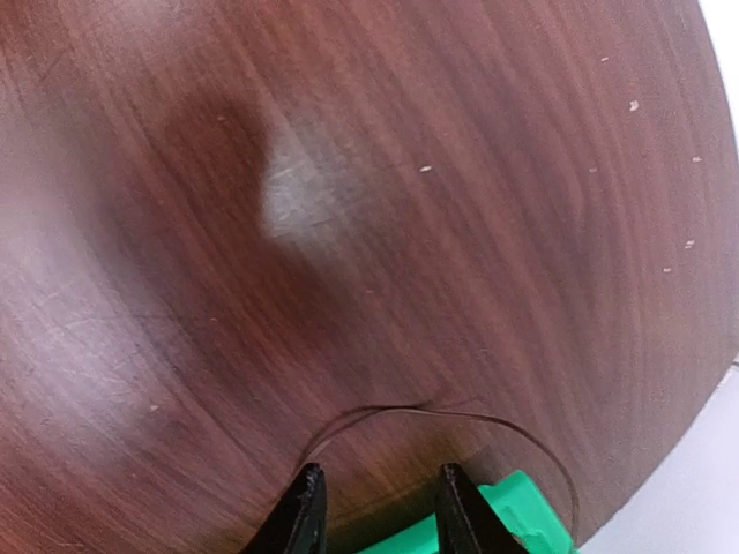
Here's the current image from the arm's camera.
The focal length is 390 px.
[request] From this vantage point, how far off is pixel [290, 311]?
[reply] I'd estimate 12.9 centimetres.
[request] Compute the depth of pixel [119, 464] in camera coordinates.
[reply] I'd estimate 11.8 centimetres.
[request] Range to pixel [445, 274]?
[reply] Approximately 14.6 centimetres.
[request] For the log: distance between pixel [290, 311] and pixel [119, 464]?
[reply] My estimate is 9.5 centimetres.
